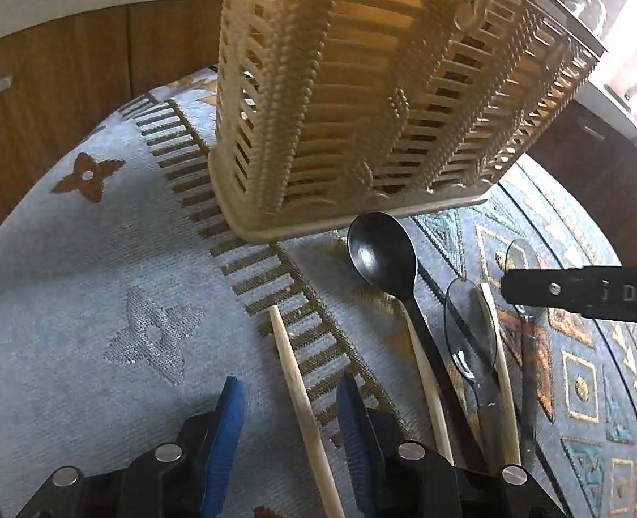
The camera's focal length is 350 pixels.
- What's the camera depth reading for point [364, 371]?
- 0.139 metres
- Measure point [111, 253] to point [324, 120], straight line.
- 0.107 metres
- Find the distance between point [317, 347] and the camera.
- 0.140 metres
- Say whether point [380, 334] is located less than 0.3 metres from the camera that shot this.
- Yes
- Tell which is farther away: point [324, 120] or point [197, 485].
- Point [324, 120]
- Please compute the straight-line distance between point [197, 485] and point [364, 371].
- 0.091 metres
